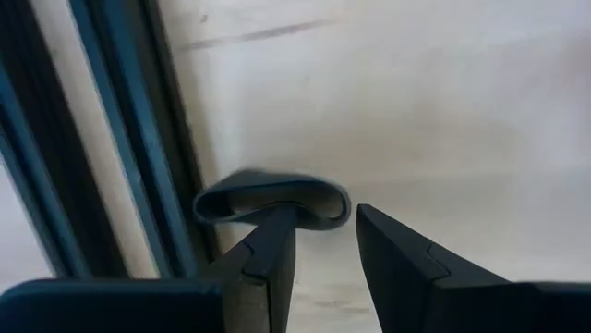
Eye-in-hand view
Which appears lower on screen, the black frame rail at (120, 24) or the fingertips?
The fingertips.
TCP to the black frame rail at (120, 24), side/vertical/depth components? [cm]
7.1 cm to the left, 6.7 cm up and 1.5 cm forward.
